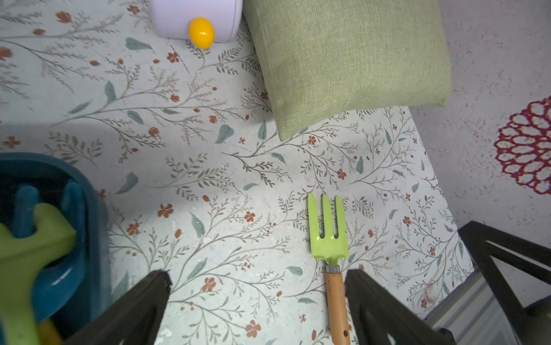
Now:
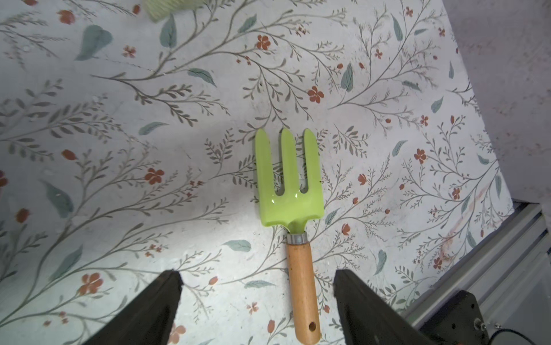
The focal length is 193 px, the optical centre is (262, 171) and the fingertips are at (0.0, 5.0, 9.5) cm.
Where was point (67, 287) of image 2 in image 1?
[196, 285]
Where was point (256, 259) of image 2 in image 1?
[305, 282]
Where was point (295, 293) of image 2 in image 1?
[333, 308]
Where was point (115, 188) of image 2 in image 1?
[228, 222]
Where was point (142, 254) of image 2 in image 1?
[239, 268]
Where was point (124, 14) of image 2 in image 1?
[241, 119]
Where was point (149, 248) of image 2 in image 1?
[243, 265]
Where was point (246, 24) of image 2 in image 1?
[303, 129]
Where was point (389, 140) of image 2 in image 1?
[386, 208]
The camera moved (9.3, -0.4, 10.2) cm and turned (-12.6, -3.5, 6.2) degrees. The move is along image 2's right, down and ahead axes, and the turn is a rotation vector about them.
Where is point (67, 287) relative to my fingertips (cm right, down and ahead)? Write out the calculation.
Match in image 1: (196, 285)
Lens distortion: small
Corrected for the turn = (196, 285) rotated by (12.6, 3.5, -6.2) degrees = (224, 237)
Parallax in x = 224 − 67 = 157 px
Pixels from centre = 224 − 262 = -38 px
Depth = (focal length × move right − pixels from centre × move ahead) / parallax = (193 × 9.3 − (-38) × 10.2) / 157 = (1794.9 − (-387.6)) / 157 = 2182.5 / 157 = 13.9 cm
Right of the camera ≈ -14.1 cm
Down from the camera ≈ 7.9 cm
From the fingertips = (right, down, depth) − fingertips = (-14.1, 7.9, 13.9) − (0.0, 5.0, 9.5) = (-14.1, 2.9, 4.4) cm
Is that point where the fingertips would close? no
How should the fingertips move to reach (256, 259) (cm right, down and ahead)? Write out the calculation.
Match in image 1: (305, 282)
Lens distortion: small
Corrected for the turn = (305, 282) rotated by (12.6, 3.5, -6.2) degrees = (322, 227)
Parallax in x = 322 − 256 = 66 px
Pixels from centre = 322 − 262 = 60 px
Depth = (focal length × move right − pixels from centre × move ahead) / parallax = (193 × 9.3 − 60 × 10.2) / 66 = (1794.9 − 612) / 66 = 1182.9 / 66 = 17.9 cm
Right of the camera ≈ -0.6 cm
Down from the camera ≈ 7.7 cm
From the fingertips = (right, down, depth) − fingertips = (-0.6, 7.7, 17.9) − (0.0, 5.0, 9.5) = (-0.6, 2.7, 8.4) cm
Is that point where the fingertips would close? no
